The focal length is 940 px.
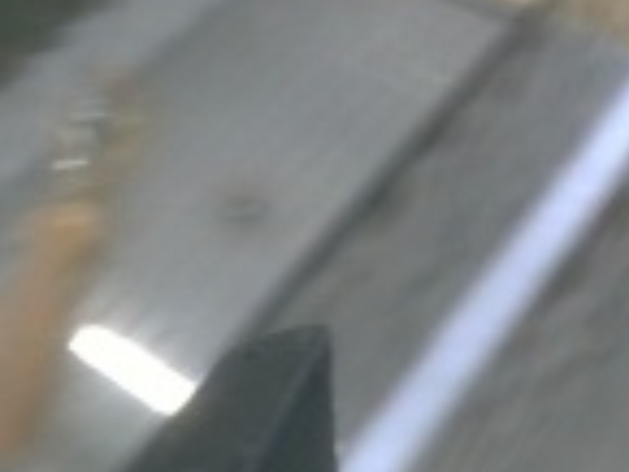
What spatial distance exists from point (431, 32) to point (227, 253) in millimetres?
112

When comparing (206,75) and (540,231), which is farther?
(206,75)

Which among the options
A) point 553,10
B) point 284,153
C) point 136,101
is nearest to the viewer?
point 553,10

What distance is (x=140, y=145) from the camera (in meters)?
0.326

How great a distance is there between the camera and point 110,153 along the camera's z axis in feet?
1.067

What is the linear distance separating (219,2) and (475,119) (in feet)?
0.545

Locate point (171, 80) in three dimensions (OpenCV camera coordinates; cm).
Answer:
(-4.6, -5.2, 34.2)

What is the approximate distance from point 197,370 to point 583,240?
125mm

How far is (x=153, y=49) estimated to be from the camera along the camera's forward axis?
1.158 ft

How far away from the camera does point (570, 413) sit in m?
0.229

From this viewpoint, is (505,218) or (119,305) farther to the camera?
(119,305)

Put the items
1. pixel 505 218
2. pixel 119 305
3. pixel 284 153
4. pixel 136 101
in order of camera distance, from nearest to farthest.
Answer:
pixel 505 218 < pixel 119 305 < pixel 284 153 < pixel 136 101

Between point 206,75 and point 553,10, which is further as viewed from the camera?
point 206,75

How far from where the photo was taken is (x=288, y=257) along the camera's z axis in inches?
11.35

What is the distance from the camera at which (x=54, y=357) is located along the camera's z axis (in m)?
0.280

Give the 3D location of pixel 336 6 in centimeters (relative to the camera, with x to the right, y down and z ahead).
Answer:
(1.0, -8.3, 35.5)

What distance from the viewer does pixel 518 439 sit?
0.659ft

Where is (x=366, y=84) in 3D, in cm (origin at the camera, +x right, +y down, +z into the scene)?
(1.9, -5.1, 32.9)

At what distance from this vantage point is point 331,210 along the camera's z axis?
0.297 metres

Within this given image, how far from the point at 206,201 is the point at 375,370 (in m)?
0.095

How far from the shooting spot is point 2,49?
33.6cm

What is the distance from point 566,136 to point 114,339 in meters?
0.145

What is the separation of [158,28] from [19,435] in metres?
0.158
